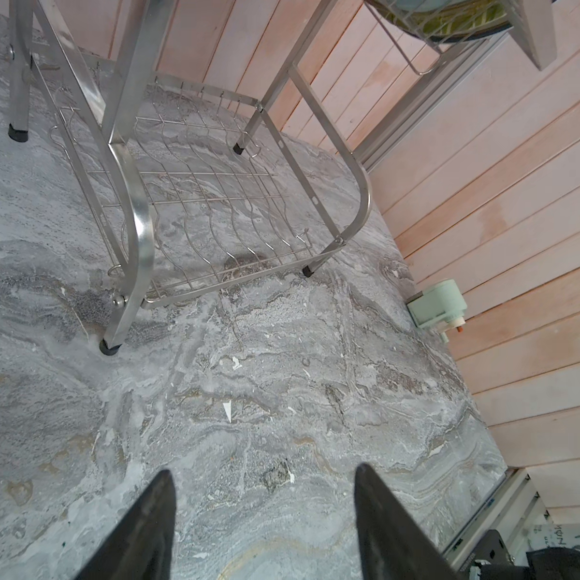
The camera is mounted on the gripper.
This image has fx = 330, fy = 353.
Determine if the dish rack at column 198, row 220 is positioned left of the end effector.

Yes

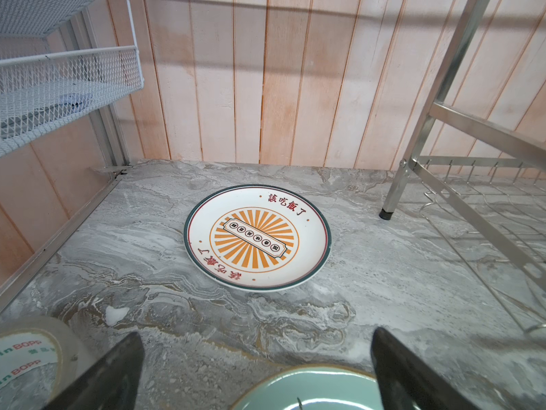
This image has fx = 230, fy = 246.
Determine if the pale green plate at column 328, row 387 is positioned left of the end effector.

No

